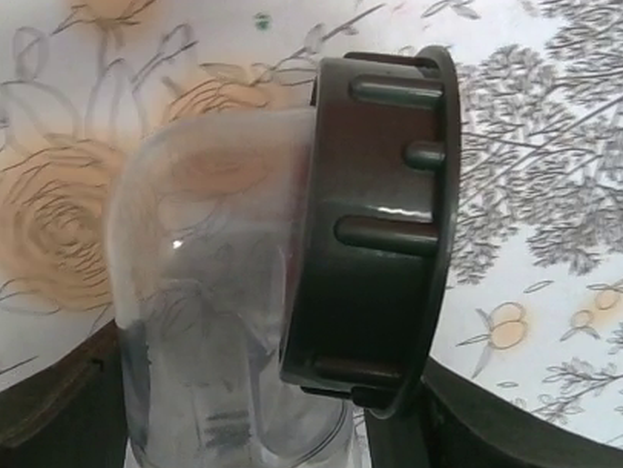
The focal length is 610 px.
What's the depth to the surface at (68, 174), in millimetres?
134 millimetres
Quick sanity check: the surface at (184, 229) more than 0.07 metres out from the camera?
yes
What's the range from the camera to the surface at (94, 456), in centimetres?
10 centimetres
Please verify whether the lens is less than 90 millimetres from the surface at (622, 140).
no
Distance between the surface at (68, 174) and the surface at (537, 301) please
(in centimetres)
13 centimetres
